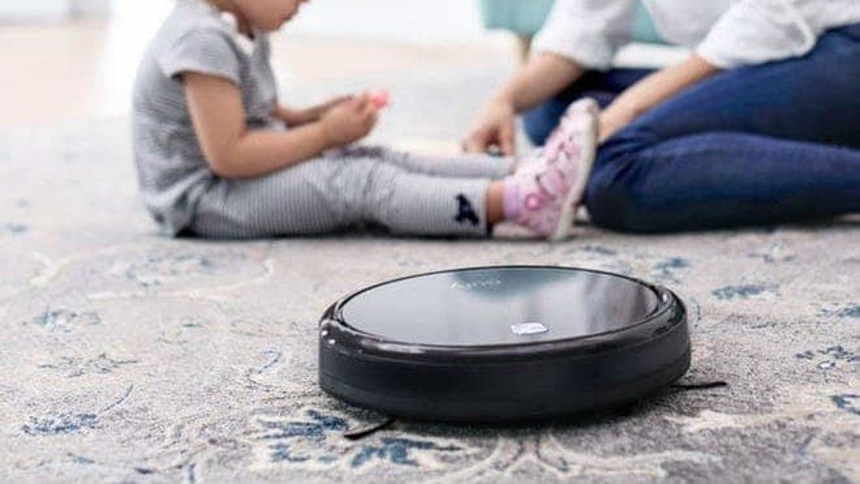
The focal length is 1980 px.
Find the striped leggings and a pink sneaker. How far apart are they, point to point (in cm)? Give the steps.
Striped leggings: at (355, 196), depth: about 232.1 cm
Pink sneaker: at (555, 176), depth: about 224.4 cm
Gap in the image plane: about 23.1 cm
Depth gap = 232.1 - 224.4 = 7.7 cm
Straight-line distance = sqrt(gap in the image plane^2 + depth gap^2) = sqrt(23.1^2 + 7.7^2) = 24.3 cm
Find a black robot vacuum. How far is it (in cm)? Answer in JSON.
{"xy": [502, 345], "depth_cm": 161.5}
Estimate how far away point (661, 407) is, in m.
1.674
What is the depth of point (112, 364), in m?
1.833
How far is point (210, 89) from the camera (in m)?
2.248
